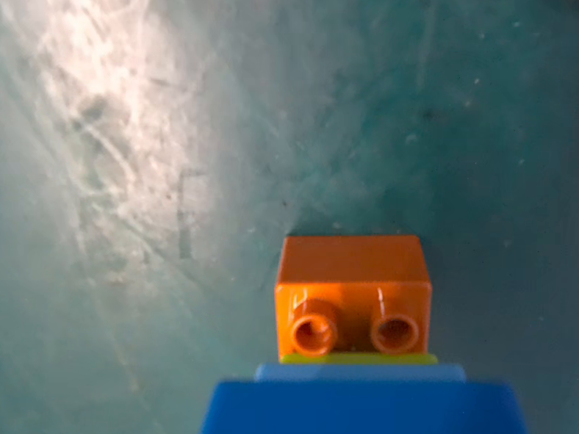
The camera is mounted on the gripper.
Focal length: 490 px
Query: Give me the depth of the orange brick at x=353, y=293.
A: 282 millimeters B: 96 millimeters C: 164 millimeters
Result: B
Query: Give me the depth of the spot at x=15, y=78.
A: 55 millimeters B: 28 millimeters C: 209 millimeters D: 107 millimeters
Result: D
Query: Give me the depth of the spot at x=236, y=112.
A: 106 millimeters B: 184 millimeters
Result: A
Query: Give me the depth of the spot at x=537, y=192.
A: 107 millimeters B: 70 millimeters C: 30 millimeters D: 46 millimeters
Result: A
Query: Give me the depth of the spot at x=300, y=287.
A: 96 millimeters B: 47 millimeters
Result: A
